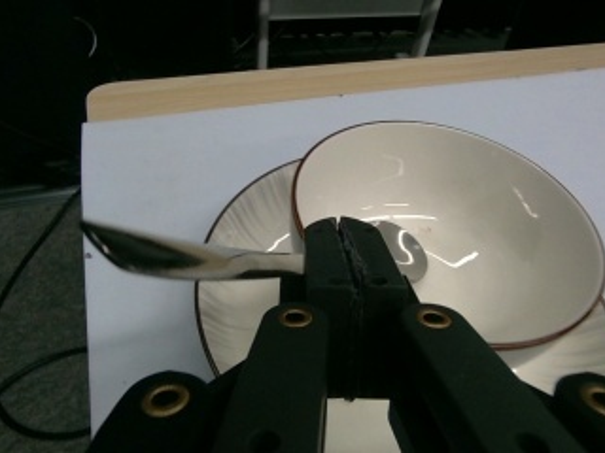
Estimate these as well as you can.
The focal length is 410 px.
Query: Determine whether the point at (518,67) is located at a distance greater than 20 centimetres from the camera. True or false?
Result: True
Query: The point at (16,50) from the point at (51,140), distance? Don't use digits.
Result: Twenty-four centimetres
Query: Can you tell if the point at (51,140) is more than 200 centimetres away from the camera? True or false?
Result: False
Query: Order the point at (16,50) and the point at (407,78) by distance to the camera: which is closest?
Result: The point at (407,78)
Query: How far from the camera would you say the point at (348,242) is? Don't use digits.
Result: Eleven centimetres
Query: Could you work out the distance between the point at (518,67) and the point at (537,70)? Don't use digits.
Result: Two centimetres
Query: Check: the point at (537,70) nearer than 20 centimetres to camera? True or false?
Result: False
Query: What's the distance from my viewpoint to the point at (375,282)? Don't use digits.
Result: Eight centimetres
